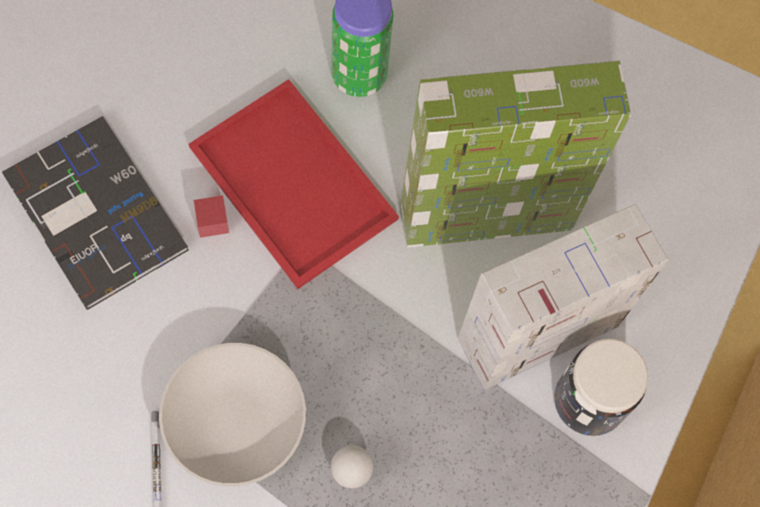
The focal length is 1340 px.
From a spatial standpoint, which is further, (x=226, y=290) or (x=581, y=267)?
(x=226, y=290)

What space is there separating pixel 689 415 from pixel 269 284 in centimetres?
100.1

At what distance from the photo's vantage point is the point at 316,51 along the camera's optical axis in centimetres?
153.9

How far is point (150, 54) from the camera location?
60.17 inches

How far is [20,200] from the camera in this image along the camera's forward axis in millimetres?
1449

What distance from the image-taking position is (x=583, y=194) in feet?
4.515

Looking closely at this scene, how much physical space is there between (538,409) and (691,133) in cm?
37.4

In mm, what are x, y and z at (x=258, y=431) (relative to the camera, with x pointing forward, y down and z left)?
(1382, 183, 125)

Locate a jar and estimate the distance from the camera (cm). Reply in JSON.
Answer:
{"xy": [361, 45], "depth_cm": 140.2}

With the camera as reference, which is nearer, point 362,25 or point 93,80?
point 362,25

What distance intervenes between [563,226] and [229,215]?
0.365 meters

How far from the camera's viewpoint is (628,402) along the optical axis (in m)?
1.298

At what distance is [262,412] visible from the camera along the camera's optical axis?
1.389m

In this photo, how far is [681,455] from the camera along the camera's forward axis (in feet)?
7.103

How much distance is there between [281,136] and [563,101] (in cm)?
40.3

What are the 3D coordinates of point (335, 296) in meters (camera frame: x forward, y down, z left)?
(1.439, 0.046, 0.048)

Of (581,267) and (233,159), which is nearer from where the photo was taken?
(581,267)

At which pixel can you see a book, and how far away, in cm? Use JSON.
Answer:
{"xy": [95, 212], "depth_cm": 144.8}

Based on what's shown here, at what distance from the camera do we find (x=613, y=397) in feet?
4.264
